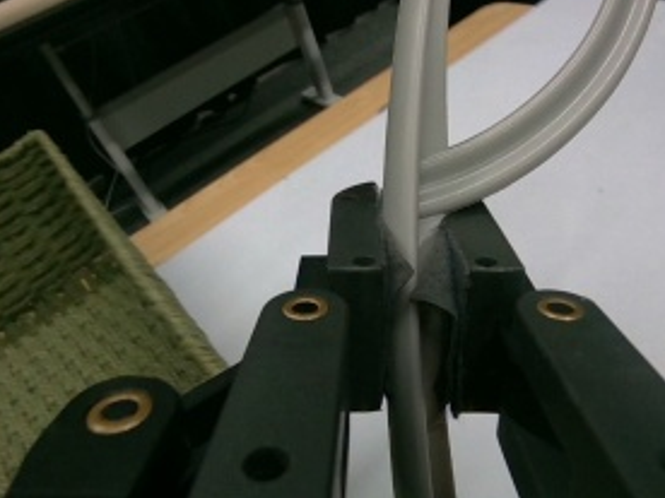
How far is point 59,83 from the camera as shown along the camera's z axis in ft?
4.730

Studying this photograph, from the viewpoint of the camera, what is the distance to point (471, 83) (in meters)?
0.492

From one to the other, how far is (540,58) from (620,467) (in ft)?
1.682

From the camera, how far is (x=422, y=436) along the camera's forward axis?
3.54 inches

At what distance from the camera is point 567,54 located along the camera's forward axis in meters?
0.480

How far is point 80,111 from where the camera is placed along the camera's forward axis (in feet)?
4.846

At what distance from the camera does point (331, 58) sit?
2.232 m

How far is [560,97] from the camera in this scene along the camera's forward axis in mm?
97

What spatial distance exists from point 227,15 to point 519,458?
1861mm

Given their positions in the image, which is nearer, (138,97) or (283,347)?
(283,347)

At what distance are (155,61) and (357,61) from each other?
0.854 meters

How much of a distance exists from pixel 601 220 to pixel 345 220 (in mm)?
280

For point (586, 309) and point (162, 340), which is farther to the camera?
point (162, 340)

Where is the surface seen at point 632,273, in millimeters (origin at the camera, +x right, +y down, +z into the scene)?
(171, 14, 285)

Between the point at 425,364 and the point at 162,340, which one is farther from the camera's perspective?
the point at 162,340

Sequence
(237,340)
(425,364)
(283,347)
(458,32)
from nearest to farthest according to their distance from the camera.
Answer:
(283,347) → (425,364) → (237,340) → (458,32)

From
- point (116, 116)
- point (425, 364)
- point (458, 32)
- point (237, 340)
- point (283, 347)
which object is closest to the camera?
point (283, 347)

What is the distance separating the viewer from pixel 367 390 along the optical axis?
8.6 cm

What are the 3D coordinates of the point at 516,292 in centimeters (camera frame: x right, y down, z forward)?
(3.0, 0.7, 8.2)

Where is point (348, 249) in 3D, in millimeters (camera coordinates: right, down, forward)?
(3, 0, 88)

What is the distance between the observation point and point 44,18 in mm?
928

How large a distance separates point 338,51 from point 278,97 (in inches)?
15.07

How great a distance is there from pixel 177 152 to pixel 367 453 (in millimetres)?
1916
